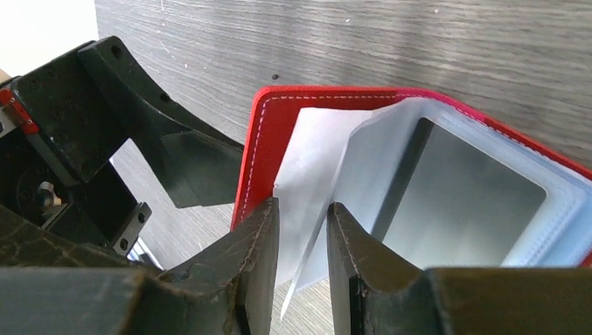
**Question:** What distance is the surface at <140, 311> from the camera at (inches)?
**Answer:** 1.4 in

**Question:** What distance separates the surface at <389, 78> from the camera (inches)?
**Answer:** 6.8 in

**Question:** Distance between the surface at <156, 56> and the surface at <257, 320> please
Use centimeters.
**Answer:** 35.2 cm

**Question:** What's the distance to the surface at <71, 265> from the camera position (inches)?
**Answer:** 4.8 in

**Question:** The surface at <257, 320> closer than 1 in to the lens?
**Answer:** No

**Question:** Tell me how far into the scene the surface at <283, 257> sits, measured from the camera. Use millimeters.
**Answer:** 154 mm

